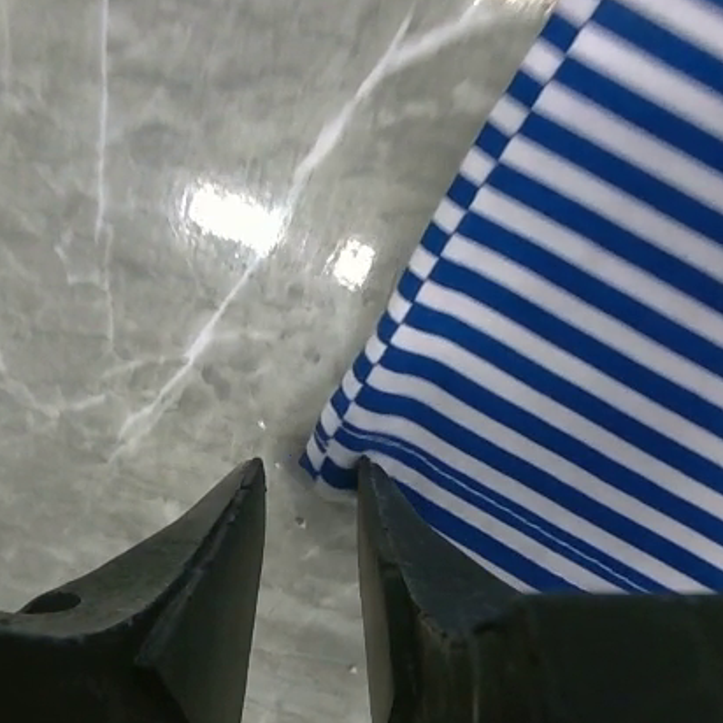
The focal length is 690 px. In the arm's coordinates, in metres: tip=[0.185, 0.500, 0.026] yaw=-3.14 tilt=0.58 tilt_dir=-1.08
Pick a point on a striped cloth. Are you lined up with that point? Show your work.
Striped cloth: at (613, 385)
Spot straight below the gripper: (319, 467)
Error right in the image ~ 0.059 m
Error up in the image ~ 0.026 m
Image right, in the arm's axes = (cos(yaw), sin(yaw)) = (cos(-3.14), sin(-3.14)) = (-1.000, -0.002)
Image up, in the arm's axes = (-sin(yaw), cos(yaw)) = (0.002, -1.000)
Move = error right * image right + error up * image up = 0.059 * (-1.000, -0.002) + 0.026 * (0.002, -1.000) = (-0.059, -0.026) m
New position = tip + move = (0.185, 0.500) + (-0.059, -0.026) = (0.126, 0.474) m
Distance to move = sqrt((-0.059)**2 + (-0.026)**2) = 0.064 m
Lined up (within 0.02 m)? 0.064 >= 0.02, so no
